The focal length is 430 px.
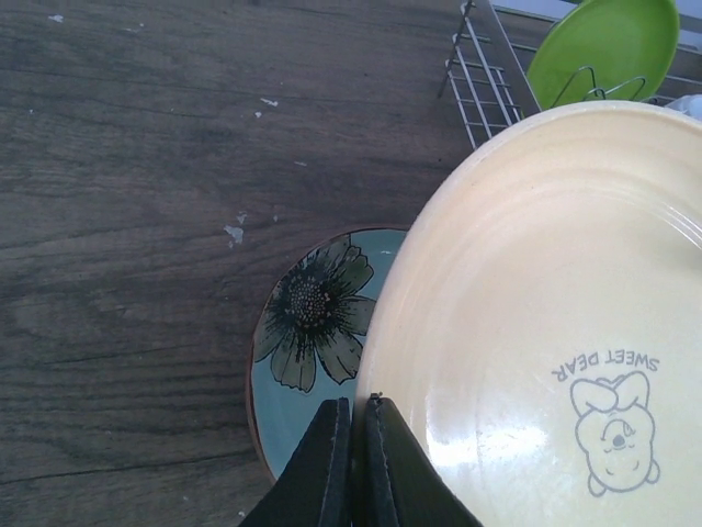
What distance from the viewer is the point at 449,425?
118mm

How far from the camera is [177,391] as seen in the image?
0.246 meters

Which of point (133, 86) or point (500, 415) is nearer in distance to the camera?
point (500, 415)

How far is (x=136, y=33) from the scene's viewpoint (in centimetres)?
37.0

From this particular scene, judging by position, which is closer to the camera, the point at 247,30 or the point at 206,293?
the point at 206,293

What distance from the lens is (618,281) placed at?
140 millimetres

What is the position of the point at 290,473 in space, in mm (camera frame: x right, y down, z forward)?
(-9, 30, 62)

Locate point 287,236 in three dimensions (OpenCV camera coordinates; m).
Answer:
(-0.049, -0.022, 0.316)

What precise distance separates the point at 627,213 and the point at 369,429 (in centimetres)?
12.4

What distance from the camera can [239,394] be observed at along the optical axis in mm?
255

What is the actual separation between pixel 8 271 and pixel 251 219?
0.488 feet

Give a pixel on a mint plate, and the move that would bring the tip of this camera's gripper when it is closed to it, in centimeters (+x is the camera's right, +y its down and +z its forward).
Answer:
(302, 329), offset (-3.2, 0.2, 16.0)

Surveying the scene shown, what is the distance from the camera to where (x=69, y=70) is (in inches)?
13.01

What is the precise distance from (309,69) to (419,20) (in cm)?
18.7

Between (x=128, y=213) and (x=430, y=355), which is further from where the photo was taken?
(x=128, y=213)

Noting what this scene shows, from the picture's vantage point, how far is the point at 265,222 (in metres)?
0.316

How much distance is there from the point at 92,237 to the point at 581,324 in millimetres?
280

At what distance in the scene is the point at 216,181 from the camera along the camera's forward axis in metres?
0.321
